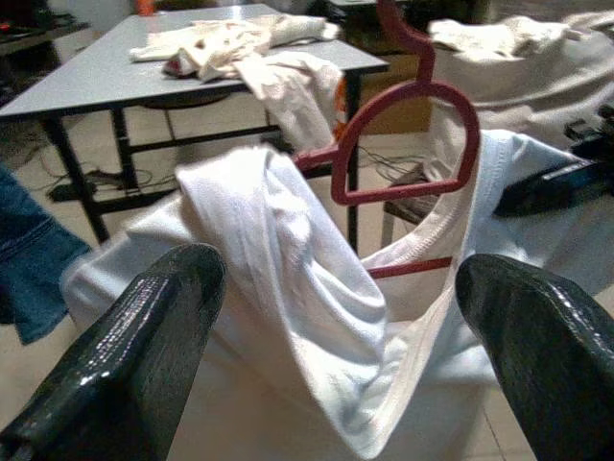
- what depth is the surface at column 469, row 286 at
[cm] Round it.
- approximately 10cm
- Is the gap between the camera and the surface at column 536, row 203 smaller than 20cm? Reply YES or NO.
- NO
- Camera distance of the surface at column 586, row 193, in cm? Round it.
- approximately 24cm
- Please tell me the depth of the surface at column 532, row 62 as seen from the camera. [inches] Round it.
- approximately 27in
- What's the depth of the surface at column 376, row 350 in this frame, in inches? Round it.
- approximately 8in
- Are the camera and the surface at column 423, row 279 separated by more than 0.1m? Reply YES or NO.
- YES
